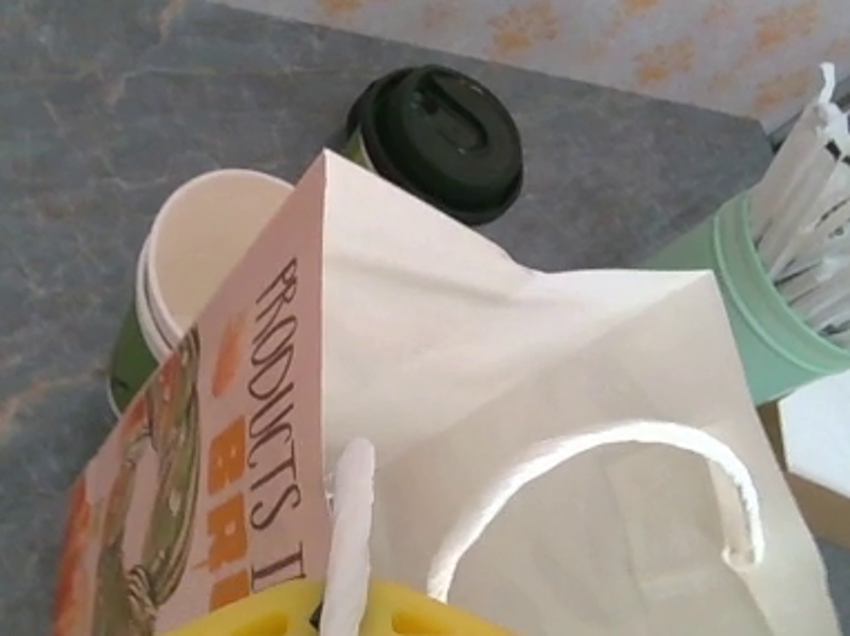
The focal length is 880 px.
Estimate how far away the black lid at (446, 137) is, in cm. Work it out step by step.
Actual span ≈ 8.8 cm
Edges: (365, 91), (521, 181)
Apparent span = √((521 - 365)² + (181 - 91)²) = 180 px
Distance = focal length · actual span / apparent span = 880 · 8.8 / 180 = 43.0 cm
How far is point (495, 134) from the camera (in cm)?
43.2
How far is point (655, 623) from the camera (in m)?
0.206
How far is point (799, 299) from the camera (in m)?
0.408
